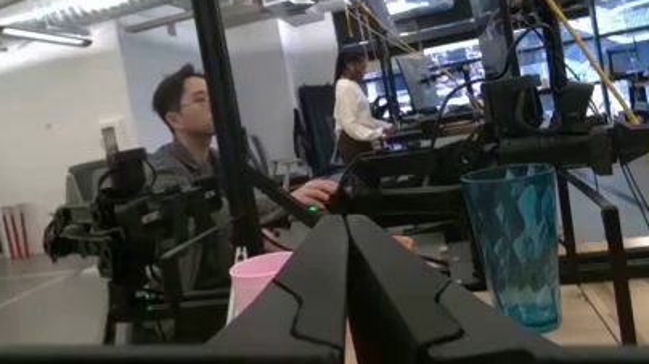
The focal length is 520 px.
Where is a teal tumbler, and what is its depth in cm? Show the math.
Pixel: (510, 191)
Edge pixels: (475, 250), (557, 247)
Size in the image = √((557 - 475)² + (250 - 247)²) = 82 px
True size ≈ 7.6 cm
Depth = focal length · true size / size in the image = 520 · 7.6 / 82 = 48.2 cm
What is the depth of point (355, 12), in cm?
542.7
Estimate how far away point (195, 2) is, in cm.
80.4
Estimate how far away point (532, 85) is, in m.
0.675
